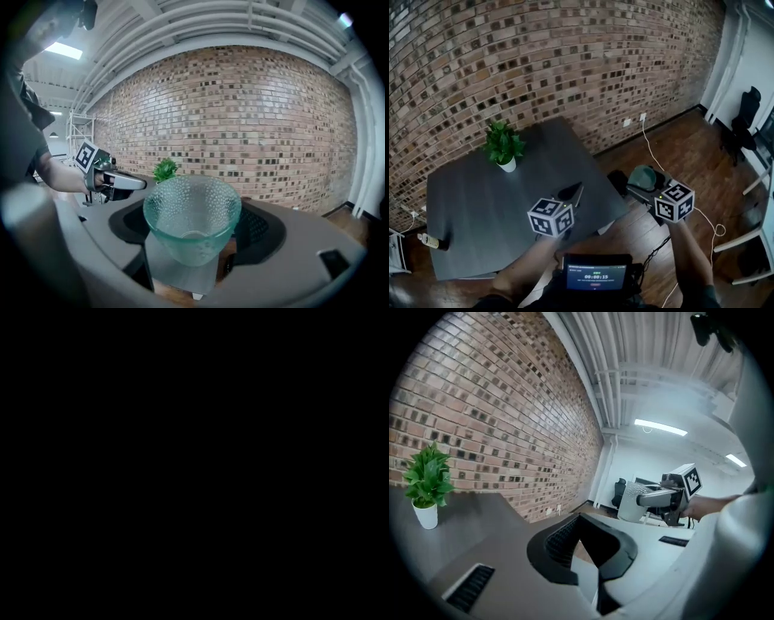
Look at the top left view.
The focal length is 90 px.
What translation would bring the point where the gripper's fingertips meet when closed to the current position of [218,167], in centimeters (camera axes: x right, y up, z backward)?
(25.4, -10.0, -72.8)

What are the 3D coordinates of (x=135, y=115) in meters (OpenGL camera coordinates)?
(-0.774, 0.484, -1.073)

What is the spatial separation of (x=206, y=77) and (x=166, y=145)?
840mm

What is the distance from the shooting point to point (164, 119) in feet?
3.12

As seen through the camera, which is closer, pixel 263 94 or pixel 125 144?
pixel 263 94

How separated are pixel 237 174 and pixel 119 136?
169.6 cm

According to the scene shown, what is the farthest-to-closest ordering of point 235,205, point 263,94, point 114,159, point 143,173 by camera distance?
point 143,173 > point 263,94 > point 114,159 > point 235,205

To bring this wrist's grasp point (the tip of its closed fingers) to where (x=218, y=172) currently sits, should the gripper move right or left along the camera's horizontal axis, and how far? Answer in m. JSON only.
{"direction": "right", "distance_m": 0.251}

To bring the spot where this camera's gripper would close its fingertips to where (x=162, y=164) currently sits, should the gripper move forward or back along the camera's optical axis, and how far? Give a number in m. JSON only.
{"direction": "forward", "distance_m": 0.573}

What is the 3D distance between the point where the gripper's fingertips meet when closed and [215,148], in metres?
0.76

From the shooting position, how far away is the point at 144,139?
1.05 metres

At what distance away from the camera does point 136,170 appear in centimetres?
114.1

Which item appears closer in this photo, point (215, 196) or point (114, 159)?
point (215, 196)

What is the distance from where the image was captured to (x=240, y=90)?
715 mm

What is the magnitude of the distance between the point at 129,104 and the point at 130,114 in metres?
0.18

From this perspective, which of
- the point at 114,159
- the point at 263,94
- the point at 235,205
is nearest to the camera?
the point at 235,205

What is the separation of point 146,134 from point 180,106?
1.733ft

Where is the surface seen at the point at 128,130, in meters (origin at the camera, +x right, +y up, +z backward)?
(-0.921, 0.295, -1.131)

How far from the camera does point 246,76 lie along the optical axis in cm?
67.4

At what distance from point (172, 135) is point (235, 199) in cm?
92.5

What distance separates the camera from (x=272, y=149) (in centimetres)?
68.0

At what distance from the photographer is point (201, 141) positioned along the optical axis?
85.9 cm

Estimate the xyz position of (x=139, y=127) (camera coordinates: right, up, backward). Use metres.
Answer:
(-0.694, 0.315, -1.065)

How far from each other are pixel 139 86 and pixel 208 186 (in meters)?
1.57

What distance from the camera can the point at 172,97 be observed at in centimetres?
90.6

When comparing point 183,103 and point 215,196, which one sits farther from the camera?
point 183,103

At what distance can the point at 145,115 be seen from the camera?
1025mm
